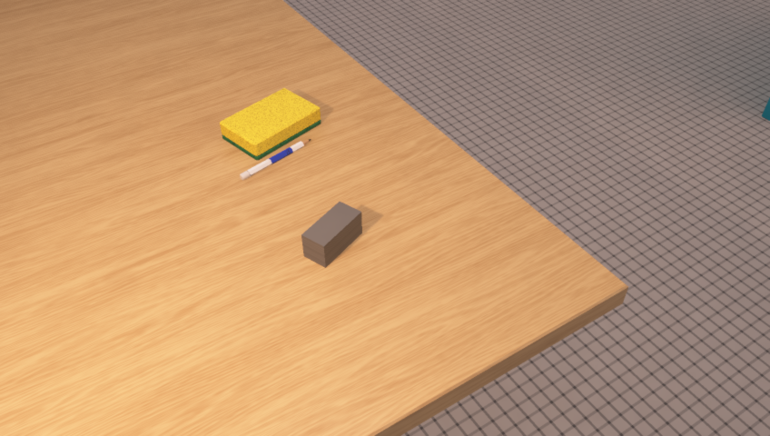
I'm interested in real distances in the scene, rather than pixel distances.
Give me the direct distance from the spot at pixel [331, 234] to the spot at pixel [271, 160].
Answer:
approx. 178mm
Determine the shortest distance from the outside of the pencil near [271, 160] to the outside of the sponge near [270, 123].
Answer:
approx. 12mm
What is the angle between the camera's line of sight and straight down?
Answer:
approx. 47 deg
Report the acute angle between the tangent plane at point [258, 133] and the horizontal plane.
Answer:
approx. 0 deg
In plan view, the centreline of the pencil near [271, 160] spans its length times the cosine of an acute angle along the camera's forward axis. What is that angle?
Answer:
approx. 45 deg
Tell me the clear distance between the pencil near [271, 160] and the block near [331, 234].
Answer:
approx. 134mm
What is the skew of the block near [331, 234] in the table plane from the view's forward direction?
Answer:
approx. 35 deg
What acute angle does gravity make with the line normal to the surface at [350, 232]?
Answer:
approx. 90 deg
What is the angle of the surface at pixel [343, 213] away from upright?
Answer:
approx. 90 deg
